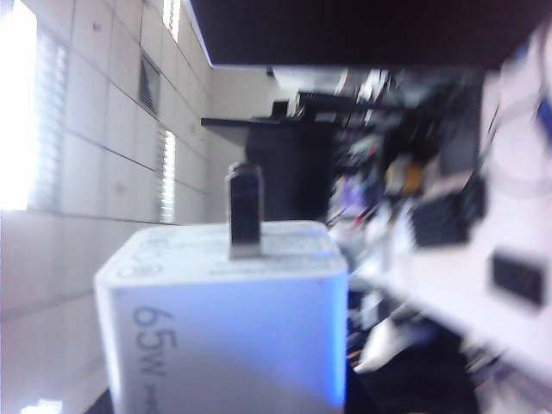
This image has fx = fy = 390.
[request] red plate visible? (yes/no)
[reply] no
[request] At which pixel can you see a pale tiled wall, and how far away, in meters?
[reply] (96, 130), 2.91 m
